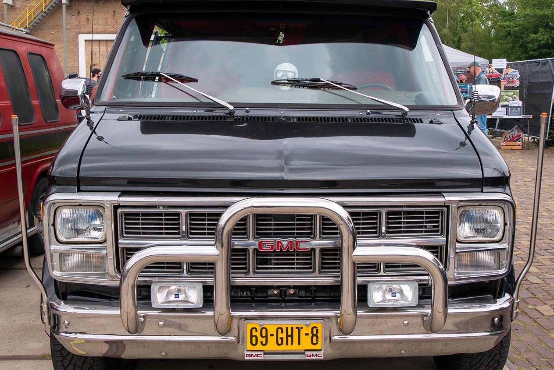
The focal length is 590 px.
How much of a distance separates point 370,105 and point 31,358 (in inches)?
110

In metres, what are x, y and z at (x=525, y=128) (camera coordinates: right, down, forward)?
(7.16, -1.62, 16.86)

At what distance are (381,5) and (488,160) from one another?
1354mm

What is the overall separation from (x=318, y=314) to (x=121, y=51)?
2125 millimetres

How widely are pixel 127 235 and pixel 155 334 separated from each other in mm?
477

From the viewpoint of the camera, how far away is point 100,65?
15.0ft

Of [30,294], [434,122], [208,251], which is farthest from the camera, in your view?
[30,294]

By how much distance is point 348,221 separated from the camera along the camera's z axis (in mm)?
2552

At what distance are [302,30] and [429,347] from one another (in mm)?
2077

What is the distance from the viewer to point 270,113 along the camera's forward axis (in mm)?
3381

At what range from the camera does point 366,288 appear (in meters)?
2.90

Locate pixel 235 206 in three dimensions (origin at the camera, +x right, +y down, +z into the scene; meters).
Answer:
(-0.18, 0.09, 2.56)

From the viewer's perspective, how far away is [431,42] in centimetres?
384

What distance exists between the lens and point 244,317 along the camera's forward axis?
8.87 feet

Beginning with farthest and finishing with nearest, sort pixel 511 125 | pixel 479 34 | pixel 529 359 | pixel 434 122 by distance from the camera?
pixel 479 34, pixel 511 125, pixel 529 359, pixel 434 122

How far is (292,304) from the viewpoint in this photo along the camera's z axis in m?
2.85

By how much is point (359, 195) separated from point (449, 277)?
23.8 inches

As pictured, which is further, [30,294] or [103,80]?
[30,294]

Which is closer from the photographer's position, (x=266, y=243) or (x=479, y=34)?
(x=266, y=243)

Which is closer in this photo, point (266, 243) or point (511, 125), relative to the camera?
point (266, 243)

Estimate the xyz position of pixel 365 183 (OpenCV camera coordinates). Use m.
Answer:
(0.42, -0.01, 2.79)

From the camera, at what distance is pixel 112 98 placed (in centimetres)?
360

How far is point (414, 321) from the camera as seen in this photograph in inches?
108
